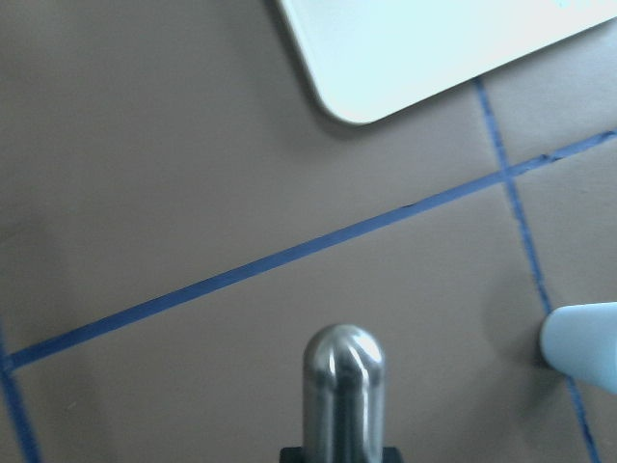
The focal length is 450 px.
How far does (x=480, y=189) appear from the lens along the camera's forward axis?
0.388 meters

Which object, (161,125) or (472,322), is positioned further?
(472,322)

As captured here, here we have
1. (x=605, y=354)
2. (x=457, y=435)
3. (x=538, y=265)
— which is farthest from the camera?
(x=538, y=265)

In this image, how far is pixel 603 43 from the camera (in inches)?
17.35

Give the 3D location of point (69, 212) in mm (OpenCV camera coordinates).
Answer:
(-159, -14, 297)

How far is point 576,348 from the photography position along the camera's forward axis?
1.157 ft

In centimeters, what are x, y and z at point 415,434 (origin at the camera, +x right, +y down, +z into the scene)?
(8.4, 15.8, 35.4)

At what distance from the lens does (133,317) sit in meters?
0.303

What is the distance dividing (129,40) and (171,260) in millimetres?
159

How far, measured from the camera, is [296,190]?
342mm

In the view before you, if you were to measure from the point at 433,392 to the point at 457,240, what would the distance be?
0.412 ft

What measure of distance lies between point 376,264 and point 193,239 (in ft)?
0.467

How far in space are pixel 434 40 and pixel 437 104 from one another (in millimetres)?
56

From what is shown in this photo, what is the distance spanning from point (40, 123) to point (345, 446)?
0.276m

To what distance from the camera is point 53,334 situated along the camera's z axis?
11.37 inches

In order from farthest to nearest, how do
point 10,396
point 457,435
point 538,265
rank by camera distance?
point 538,265 > point 457,435 > point 10,396

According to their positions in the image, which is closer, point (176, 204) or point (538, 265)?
point (176, 204)

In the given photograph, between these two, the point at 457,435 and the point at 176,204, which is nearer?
the point at 176,204

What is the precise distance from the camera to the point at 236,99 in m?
0.334

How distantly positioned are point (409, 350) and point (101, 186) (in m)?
0.259

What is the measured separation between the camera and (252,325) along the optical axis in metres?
0.325

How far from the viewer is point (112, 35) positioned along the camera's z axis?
0.313m

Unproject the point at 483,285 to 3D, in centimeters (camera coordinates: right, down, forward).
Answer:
(14.9, 4.3, 38.2)
